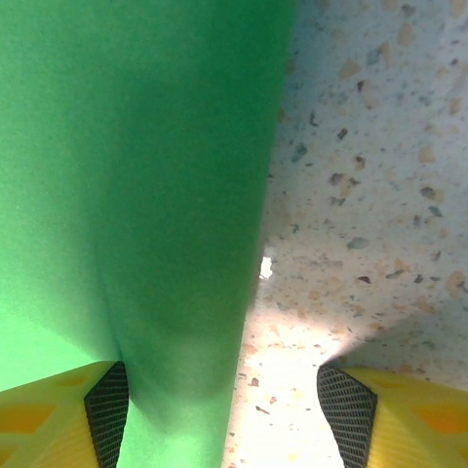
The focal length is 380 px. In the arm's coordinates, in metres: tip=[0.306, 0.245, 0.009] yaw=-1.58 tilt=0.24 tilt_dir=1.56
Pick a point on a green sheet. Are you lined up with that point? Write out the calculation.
Green sheet: at (92, 136)
Going straight down, the gripper lands at: (230, 379)
Error right in the picture ~ -0.027 m
Error up in the picture ~ 0.059 m
Picture right, in the arm's axes = (cos(yaw), sin(yaw)) = (cos(-1.58), sin(-1.58)) = (-0.009, -1.000)
Picture up, in the arm's axes = (-sin(yaw), cos(yaw)) = (1.000, -0.009)
Move = error right * picture right + error up * picture up = -0.027 * (-0.009, -1.000) + 0.059 * (1.000, -0.009) = (0.059, 0.026) m
New position = tip + move = (0.306, 0.245) + (0.059, 0.026) = (0.365, 0.271) m
Distance to move = sqrt(0.059**2 + 0.026**2) = 0.064 m
Lined up (within 0.02 m)? 0.064 >= 0.02, so no
